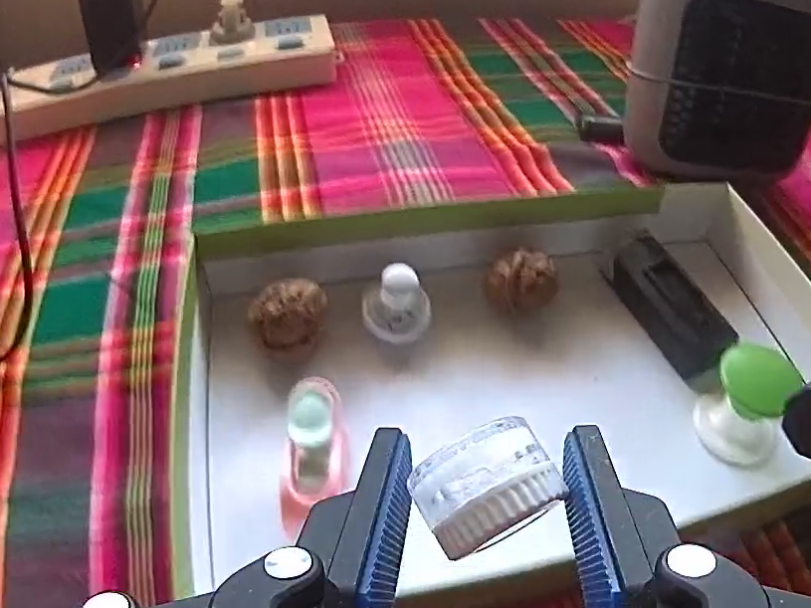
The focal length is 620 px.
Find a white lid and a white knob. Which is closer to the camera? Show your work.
White lid: pixel (491, 489), depth ≈ 10.2 cm
White knob: pixel (398, 300), depth ≈ 21.8 cm
Comparison: 10.2 < 21.8
Closer to the camera: white lid
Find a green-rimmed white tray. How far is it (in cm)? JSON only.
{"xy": [565, 409], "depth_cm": 21.7}
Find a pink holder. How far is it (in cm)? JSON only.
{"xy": [313, 454], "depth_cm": 16.9}
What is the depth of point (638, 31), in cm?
29.6
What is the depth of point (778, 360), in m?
0.20
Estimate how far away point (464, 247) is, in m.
0.25
